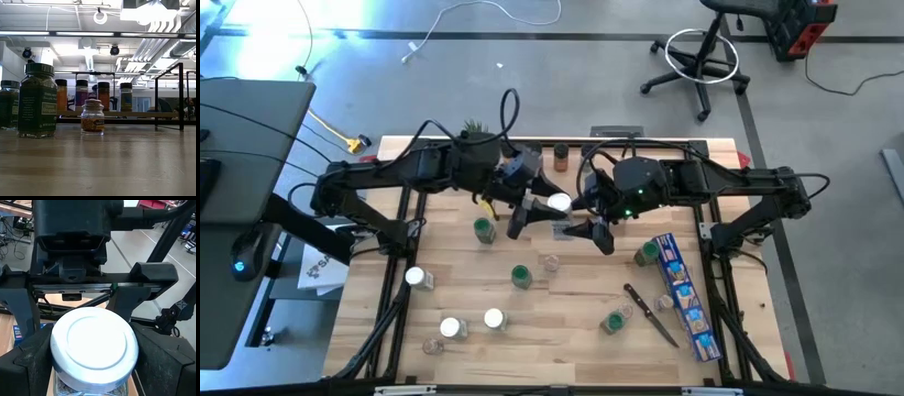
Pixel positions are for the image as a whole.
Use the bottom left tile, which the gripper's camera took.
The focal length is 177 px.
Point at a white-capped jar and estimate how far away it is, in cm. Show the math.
Location: (93, 344)
Opposite edges: (51, 350), (138, 350)
Span in the image = 138 − 51 = 87 px
True span ≈ 4.2 cm
Distance = focal length × true span / span in the image = 177 × 4.2 / 87 = 8.5 cm
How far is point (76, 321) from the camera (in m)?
0.096
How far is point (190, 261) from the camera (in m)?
4.540
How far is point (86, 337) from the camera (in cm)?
9.0
